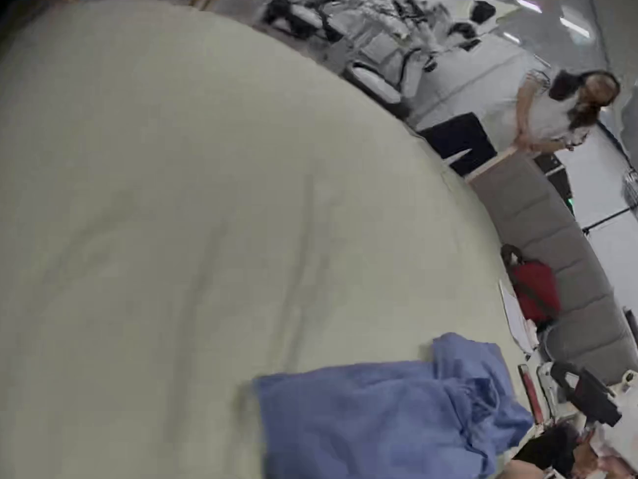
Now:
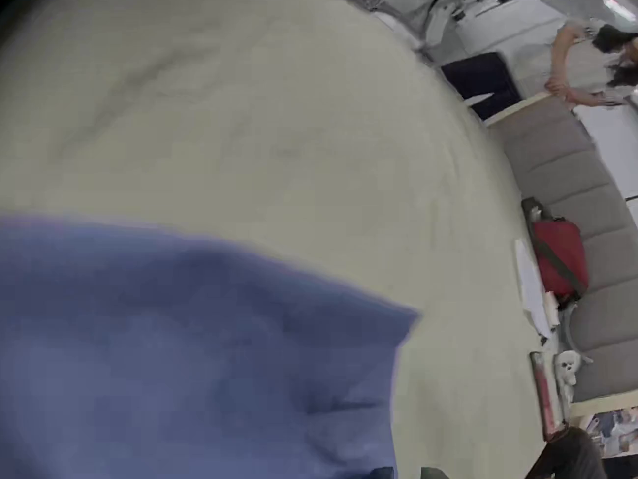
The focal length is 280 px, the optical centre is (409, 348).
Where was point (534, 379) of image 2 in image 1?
[525, 387]
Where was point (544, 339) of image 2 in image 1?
[528, 356]
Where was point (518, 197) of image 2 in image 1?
[499, 245]
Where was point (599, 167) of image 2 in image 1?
[562, 211]
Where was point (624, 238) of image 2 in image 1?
[585, 268]
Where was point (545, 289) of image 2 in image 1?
[525, 318]
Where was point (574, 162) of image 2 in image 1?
[541, 210]
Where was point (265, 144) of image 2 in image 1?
[391, 273]
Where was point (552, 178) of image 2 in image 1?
[525, 225]
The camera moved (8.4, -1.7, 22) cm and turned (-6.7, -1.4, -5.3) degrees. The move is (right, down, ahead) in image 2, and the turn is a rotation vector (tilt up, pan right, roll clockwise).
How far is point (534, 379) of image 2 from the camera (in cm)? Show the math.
In image 1: (525, 387)
Lens distortion: too large to triangulate
Estimated depth ~ 46.5 cm
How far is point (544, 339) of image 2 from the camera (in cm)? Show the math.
In image 1: (528, 356)
Lens distortion: too large to triangulate
Estimated depth ~ 58.2 cm
